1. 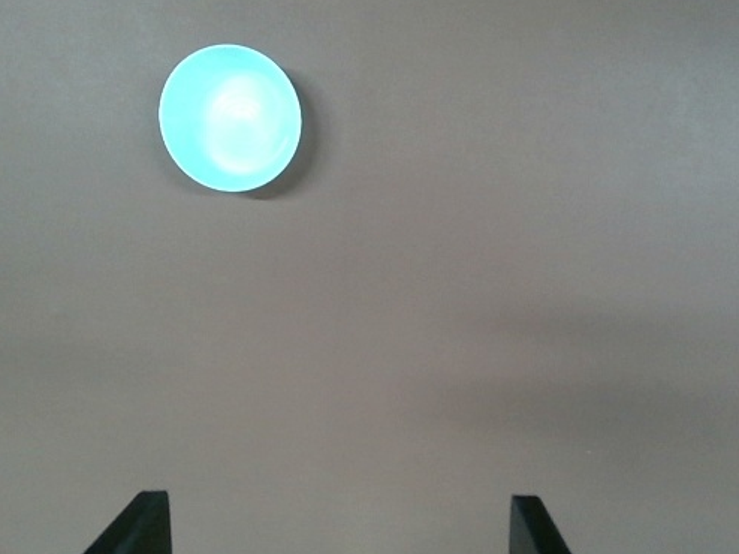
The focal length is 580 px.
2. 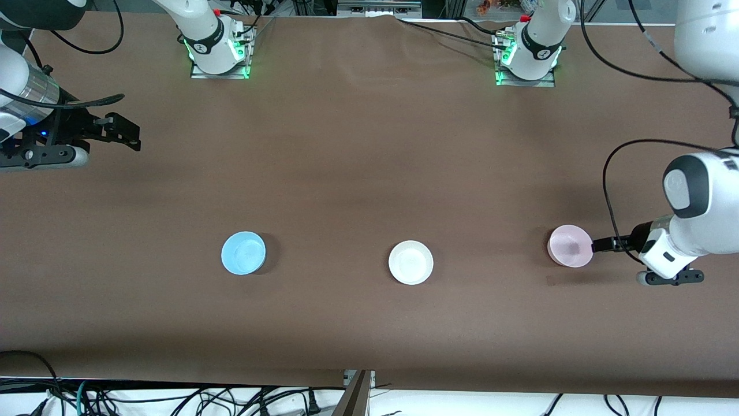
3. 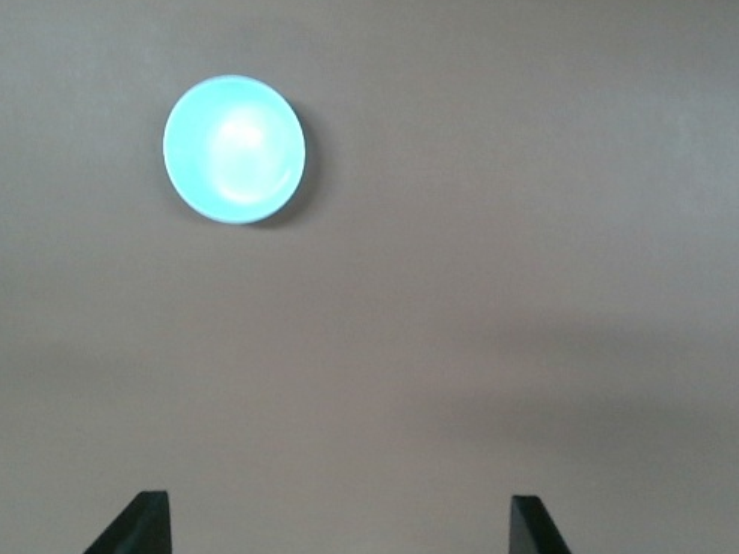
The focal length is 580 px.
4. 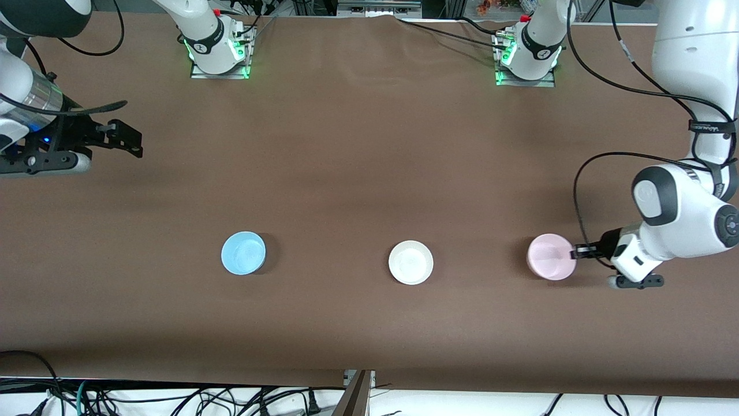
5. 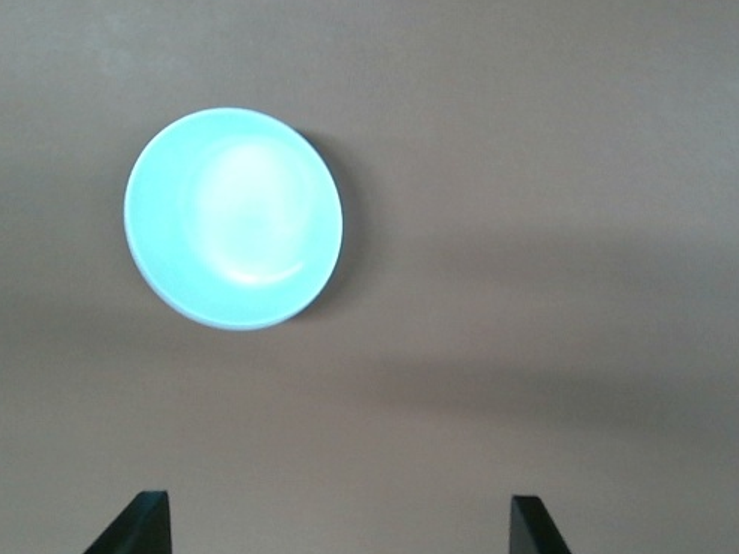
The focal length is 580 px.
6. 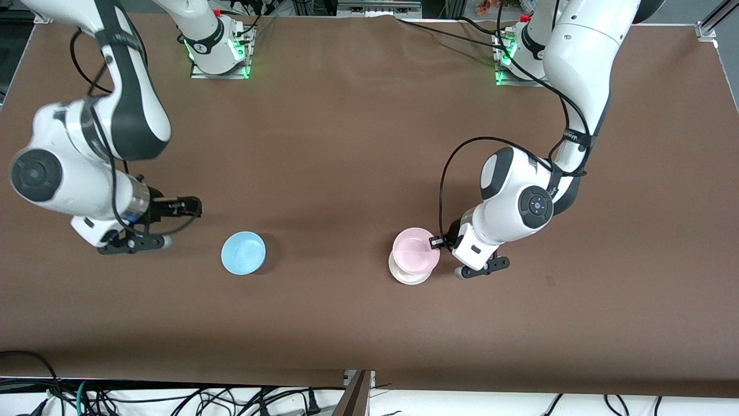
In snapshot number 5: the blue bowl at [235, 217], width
119 millimetres
